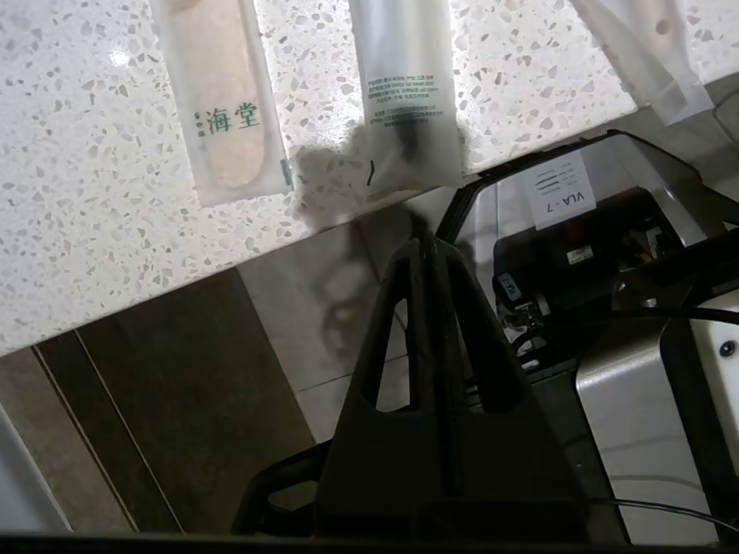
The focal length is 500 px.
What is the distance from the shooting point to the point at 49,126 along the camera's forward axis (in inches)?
7.91

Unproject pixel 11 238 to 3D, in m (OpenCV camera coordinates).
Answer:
(-0.149, -0.016, 0.212)

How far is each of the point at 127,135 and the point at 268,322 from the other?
991 mm

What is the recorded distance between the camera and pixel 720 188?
1028mm

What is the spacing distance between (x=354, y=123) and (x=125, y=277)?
115 millimetres

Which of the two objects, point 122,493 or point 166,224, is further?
point 122,493

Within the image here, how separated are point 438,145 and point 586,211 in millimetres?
726

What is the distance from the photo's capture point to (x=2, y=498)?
1.705ft

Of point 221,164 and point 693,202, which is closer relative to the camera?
point 221,164

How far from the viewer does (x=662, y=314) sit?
0.292m

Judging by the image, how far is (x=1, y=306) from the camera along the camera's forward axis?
0.716ft

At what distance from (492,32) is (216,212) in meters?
0.127

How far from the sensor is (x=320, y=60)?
0.192m

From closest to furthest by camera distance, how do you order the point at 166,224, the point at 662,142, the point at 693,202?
1. the point at 166,224
2. the point at 693,202
3. the point at 662,142

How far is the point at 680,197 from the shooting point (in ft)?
2.648

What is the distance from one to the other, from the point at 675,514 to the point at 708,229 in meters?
0.674

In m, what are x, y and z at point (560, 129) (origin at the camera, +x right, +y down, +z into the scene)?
(0.074, -0.057, 0.193)

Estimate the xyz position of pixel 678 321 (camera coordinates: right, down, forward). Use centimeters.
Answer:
(17.9, 2.6, 28.5)

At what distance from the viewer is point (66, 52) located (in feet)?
0.639

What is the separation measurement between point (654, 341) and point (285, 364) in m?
1.001

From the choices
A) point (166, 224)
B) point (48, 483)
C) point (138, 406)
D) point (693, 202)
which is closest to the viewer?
point (166, 224)

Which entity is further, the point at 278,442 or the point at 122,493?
the point at 278,442

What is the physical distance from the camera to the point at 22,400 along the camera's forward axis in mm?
519
